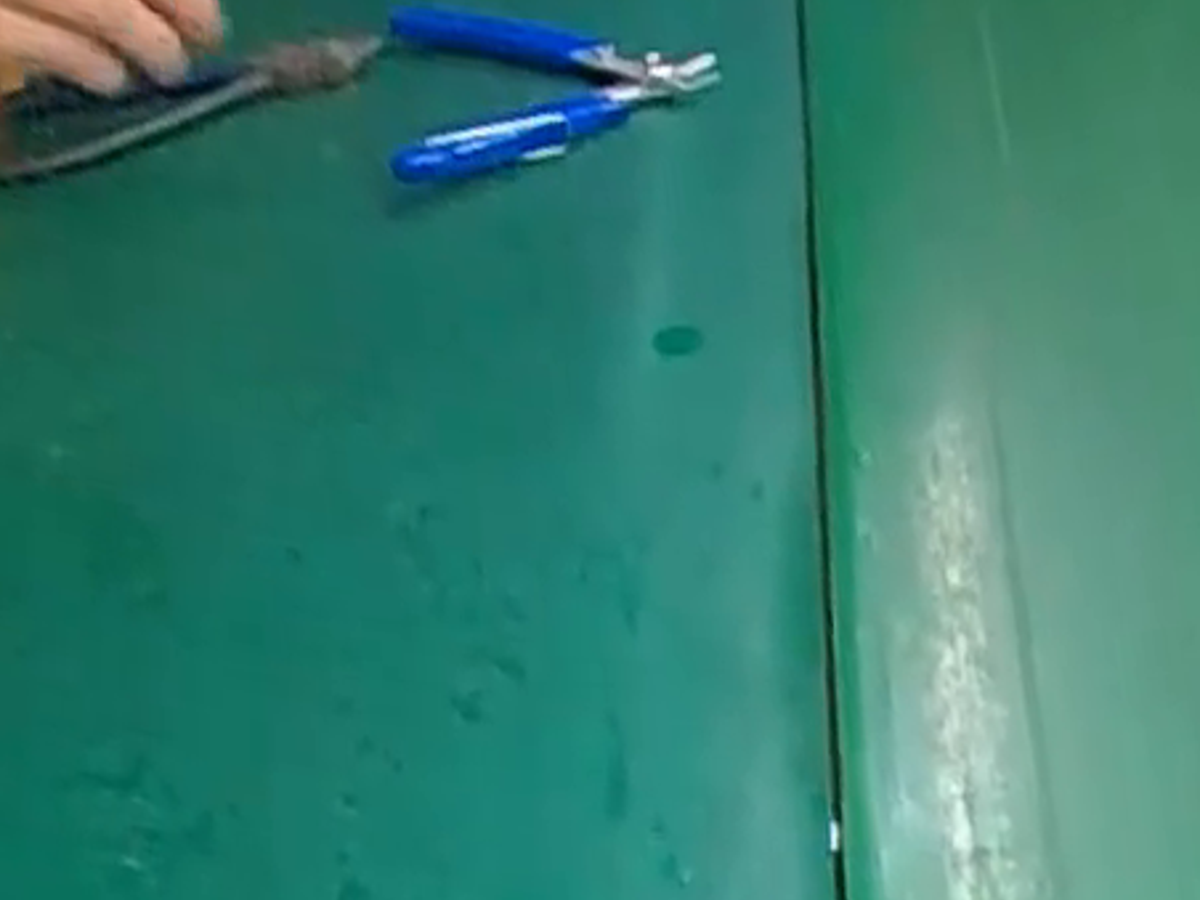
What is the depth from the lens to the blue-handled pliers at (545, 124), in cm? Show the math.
Opposite edges: (415, 51), (711, 53)
True size parallel to the image plane ≈ 10.8 cm
Size in pixels = sqrt((711 - 415)^2 + (53 - 51)^2) = 296 px
Focal length ≈ 1790 px
Depth = focal length * true size / size in pixels = 1790 * 10.8 / 296 = 65.3 cm
